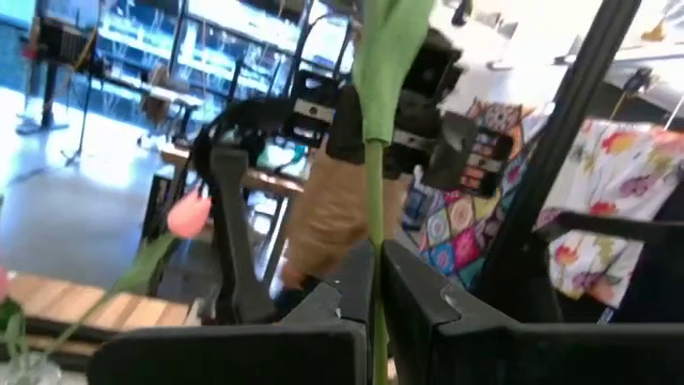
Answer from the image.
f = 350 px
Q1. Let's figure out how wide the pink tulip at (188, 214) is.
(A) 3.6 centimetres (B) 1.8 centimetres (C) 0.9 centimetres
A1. A

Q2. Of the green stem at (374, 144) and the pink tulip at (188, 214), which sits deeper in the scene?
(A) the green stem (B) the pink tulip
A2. B

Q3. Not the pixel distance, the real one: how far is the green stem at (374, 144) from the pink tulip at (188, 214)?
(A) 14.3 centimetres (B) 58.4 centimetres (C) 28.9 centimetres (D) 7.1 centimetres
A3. C

